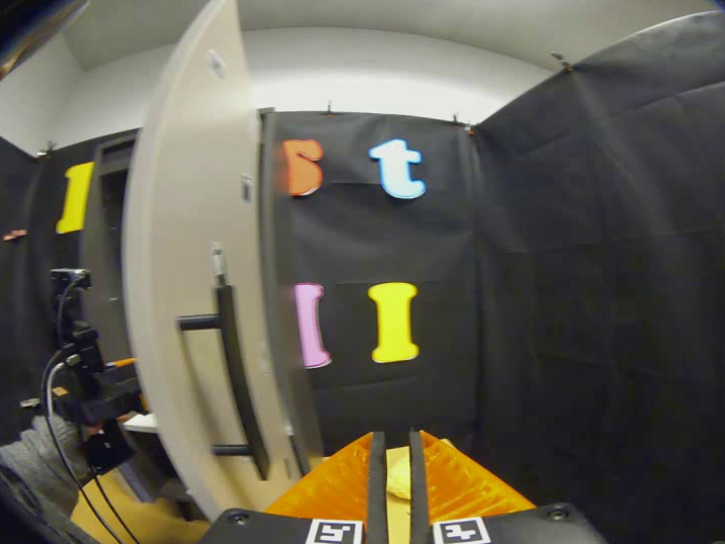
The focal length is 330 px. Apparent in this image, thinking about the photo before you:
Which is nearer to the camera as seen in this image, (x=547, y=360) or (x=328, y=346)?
(x=547, y=360)

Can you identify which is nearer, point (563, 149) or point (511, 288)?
point (563, 149)

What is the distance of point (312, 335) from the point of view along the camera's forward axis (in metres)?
0.954

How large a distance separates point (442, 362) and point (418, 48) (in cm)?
173.9

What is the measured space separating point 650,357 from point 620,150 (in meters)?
0.545

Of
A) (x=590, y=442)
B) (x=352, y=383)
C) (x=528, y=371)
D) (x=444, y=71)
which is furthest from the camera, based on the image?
(x=444, y=71)

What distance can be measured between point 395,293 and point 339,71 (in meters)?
1.173

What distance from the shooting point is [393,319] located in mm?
992

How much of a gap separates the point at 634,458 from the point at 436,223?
0.994 m

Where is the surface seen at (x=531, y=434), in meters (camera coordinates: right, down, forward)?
(0.499, 0.557, 0.764)

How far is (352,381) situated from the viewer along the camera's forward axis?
95.8 cm

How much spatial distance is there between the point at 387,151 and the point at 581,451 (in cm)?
122.3

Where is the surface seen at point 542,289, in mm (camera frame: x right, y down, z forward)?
(493, 52, 791)

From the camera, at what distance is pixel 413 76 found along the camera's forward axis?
1257 mm

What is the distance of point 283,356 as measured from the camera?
0.456 m

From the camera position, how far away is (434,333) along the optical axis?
1003mm

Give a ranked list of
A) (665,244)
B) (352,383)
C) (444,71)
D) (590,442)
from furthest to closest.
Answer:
(444,71) → (352,383) → (590,442) → (665,244)

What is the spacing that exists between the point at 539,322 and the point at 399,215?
570mm

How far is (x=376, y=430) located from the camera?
95.0 centimetres

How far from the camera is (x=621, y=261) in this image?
0.557m

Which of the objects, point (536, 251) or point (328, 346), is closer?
point (536, 251)

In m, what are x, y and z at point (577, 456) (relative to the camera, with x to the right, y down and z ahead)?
(0.565, 0.563, 0.587)

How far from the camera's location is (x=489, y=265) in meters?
0.996
